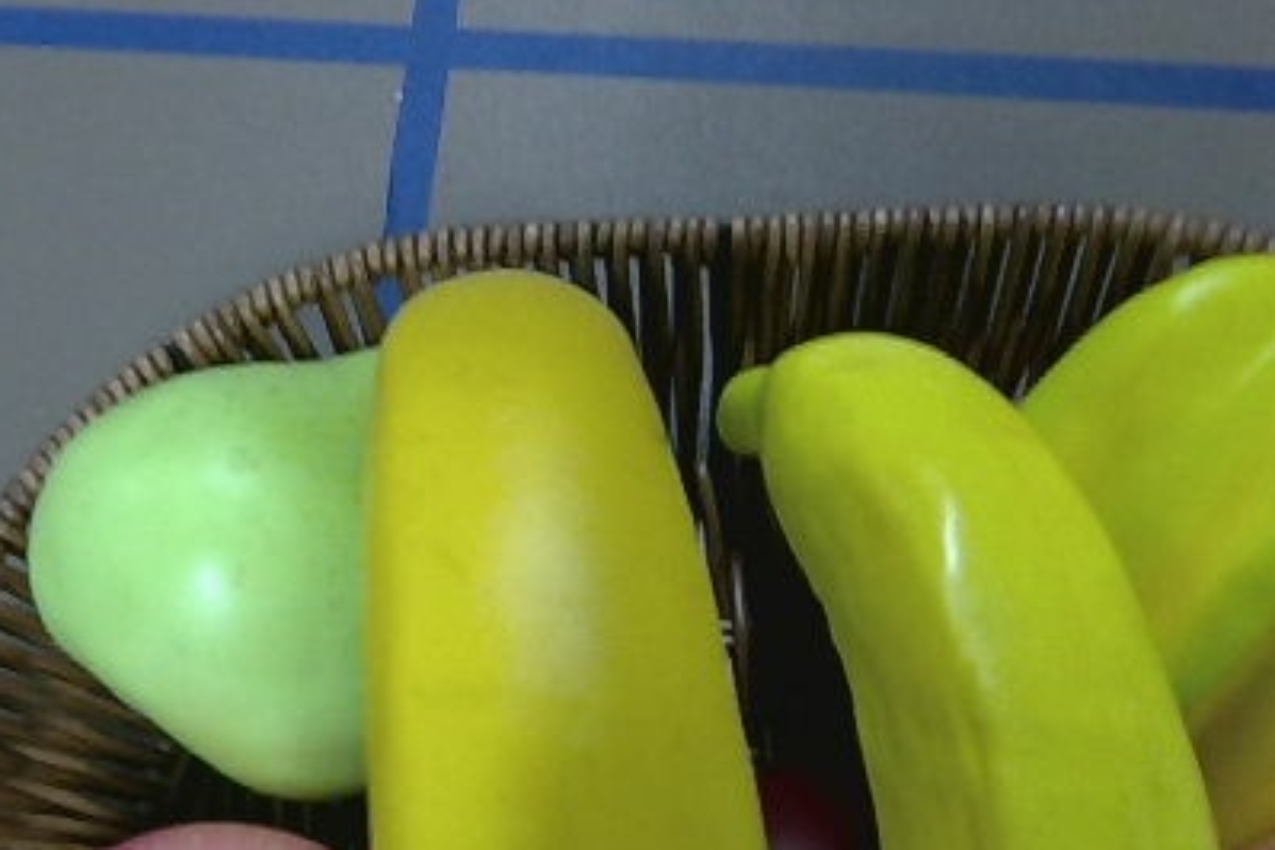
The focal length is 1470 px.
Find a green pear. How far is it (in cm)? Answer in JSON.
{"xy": [196, 532], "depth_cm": 22.0}
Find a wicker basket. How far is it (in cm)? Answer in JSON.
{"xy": [11, 771], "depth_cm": 26.6}
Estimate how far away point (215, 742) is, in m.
0.228
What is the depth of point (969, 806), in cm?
18.2
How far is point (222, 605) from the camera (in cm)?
21.8
